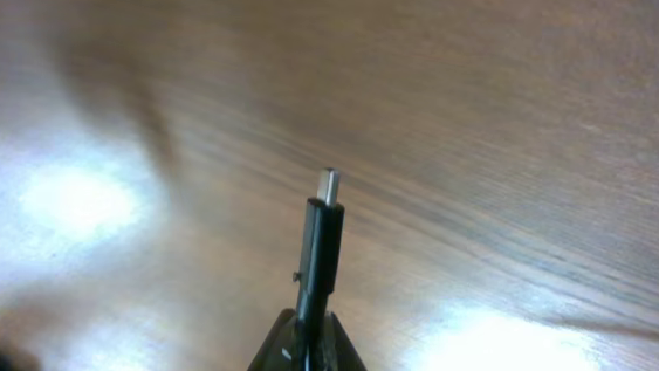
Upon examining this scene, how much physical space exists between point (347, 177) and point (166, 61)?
149 mm

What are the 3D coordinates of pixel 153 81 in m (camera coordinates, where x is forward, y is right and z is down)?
(0.266, -0.125, -0.074)

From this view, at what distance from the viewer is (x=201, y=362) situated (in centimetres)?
32.2

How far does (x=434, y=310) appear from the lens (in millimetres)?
256

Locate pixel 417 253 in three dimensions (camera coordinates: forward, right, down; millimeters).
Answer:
(249, 57, 44)

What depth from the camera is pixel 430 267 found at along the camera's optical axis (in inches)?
9.83

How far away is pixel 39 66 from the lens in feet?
0.942

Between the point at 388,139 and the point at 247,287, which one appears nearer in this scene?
the point at 388,139

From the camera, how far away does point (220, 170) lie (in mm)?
270

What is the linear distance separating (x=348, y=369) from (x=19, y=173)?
1.248ft

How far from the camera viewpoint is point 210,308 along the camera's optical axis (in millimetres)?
304

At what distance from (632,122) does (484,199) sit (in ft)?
0.269

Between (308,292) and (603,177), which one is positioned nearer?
(308,292)

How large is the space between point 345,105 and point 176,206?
0.500 ft

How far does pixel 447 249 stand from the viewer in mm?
244

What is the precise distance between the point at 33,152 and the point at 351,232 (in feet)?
0.915

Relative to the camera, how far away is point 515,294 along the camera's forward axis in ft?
0.787

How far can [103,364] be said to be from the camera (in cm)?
35.5

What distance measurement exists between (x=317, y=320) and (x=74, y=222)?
324 millimetres

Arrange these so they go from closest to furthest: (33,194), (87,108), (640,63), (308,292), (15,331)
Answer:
(308,292), (640,63), (87,108), (33,194), (15,331)

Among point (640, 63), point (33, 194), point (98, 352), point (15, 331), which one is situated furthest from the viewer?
point (15, 331)

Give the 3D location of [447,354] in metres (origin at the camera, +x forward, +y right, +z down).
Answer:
(0.262, 0.081, 0.116)
